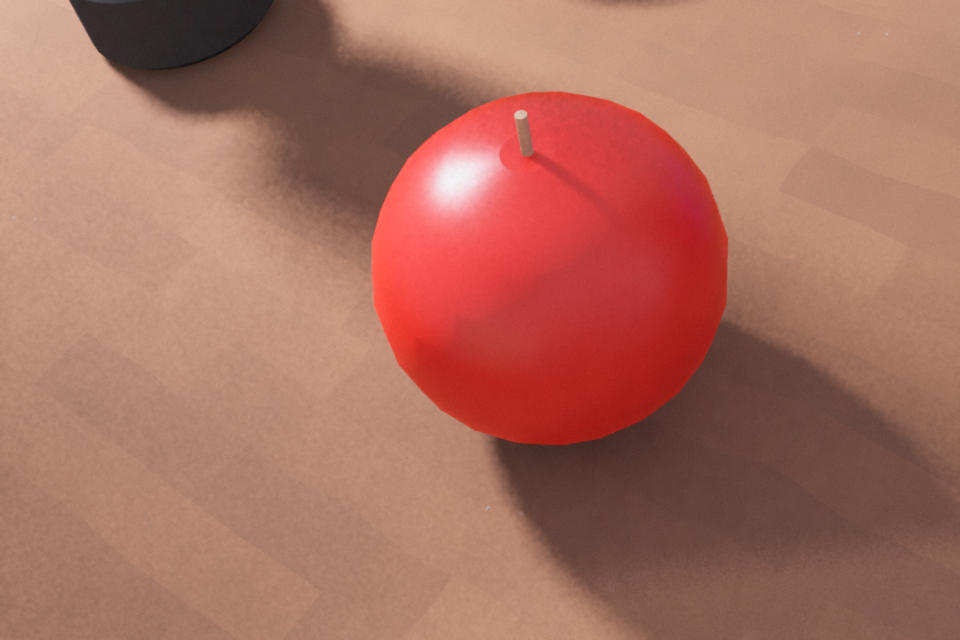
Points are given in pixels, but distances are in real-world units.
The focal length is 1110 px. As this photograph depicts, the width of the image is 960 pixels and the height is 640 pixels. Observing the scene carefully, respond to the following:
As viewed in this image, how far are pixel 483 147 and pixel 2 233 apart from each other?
19.0 cm

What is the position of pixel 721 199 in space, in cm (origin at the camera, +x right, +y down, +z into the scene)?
(6.6, -3.3, 30.6)

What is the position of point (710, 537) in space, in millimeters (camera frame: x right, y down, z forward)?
(51, 48, 247)

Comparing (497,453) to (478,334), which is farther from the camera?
(497,453)

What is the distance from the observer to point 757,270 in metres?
0.29

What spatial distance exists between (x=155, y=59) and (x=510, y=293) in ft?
0.70

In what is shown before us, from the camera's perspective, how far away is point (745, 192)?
306 millimetres

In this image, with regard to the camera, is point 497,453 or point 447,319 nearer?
point 447,319

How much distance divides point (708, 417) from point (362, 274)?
0.10 m

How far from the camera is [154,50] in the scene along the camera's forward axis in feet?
1.21

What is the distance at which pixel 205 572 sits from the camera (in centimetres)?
26.2

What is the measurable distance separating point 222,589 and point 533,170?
12.2 centimetres

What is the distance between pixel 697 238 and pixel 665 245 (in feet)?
0.03

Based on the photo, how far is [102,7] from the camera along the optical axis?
14.14 inches

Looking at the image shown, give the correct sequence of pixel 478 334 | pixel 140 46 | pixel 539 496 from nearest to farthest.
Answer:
pixel 478 334, pixel 539 496, pixel 140 46

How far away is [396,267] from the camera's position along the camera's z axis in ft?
0.75

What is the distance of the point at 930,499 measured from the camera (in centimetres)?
24.4

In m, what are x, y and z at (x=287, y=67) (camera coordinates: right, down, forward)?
(-0.064, -0.084, 0.372)

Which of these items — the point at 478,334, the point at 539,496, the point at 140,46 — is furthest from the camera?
the point at 140,46

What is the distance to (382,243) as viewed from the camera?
0.24 m

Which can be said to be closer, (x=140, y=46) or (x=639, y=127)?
(x=639, y=127)

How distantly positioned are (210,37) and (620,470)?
0.691ft

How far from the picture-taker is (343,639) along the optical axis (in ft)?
0.81
